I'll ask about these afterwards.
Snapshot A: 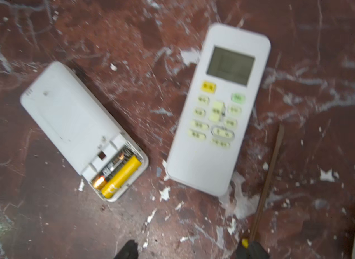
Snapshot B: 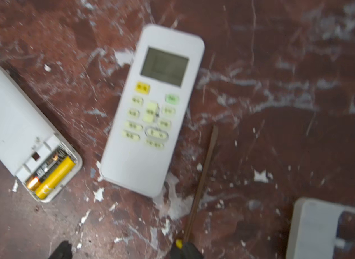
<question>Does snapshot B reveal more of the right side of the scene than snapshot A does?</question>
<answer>yes</answer>
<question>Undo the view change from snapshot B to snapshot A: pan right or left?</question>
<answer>right</answer>
